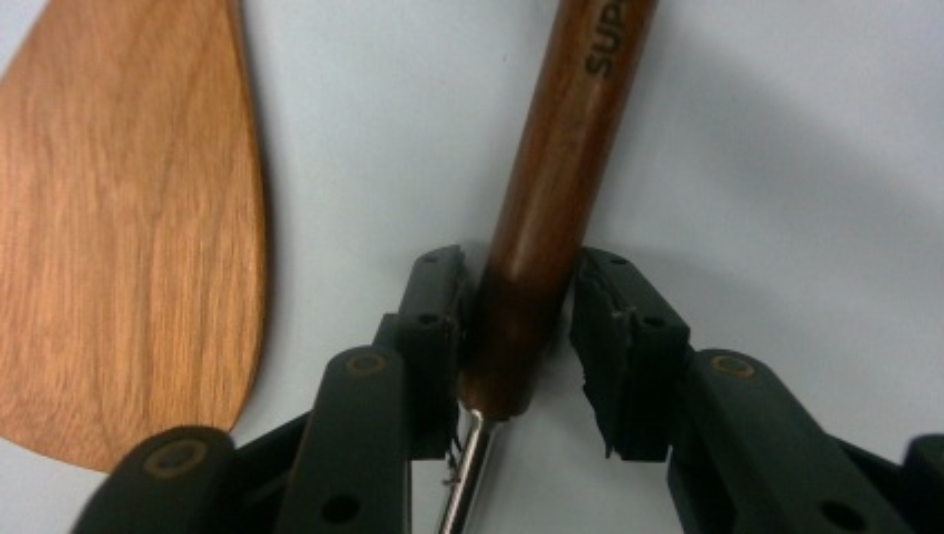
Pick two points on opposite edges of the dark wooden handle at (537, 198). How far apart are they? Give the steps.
Actual size ≈ 1.5 cm
Edge pixels: (507, 189), (588, 214)
Size in pixels = √((588 - 507)² + (214 - 189)²) = 85 px
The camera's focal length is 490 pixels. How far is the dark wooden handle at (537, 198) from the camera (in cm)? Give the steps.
Depth = focal length × actual size / size in pixels = 490 × 1.5 / 85 = 8.6 cm
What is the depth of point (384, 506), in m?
0.046
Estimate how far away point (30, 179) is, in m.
0.104
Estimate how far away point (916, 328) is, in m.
0.110
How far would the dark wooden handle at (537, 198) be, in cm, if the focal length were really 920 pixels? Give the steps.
Depth = focal length × actual size / size in pixels = 920 × 1.5 / 85 = 16.2 cm
